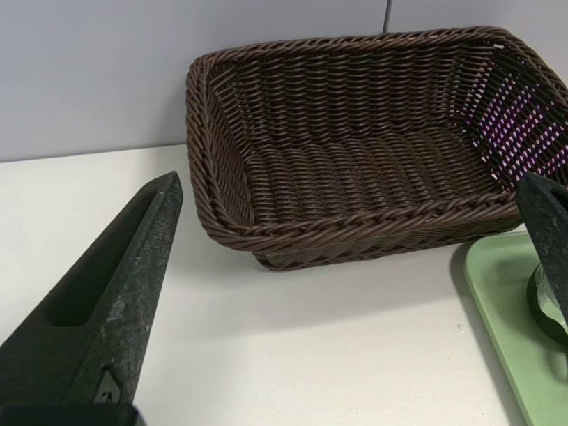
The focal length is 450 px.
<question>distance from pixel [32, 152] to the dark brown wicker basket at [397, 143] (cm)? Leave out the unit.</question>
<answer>35.7</answer>
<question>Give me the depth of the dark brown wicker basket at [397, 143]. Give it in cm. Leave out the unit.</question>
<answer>44.2</answer>
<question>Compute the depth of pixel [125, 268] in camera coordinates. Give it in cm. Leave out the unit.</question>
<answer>8.6</answer>
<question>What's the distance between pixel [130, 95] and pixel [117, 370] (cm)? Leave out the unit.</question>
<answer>36.9</answer>
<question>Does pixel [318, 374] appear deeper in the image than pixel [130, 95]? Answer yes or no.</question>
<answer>No</answer>
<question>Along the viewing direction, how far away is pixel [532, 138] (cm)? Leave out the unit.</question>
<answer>37.1</answer>
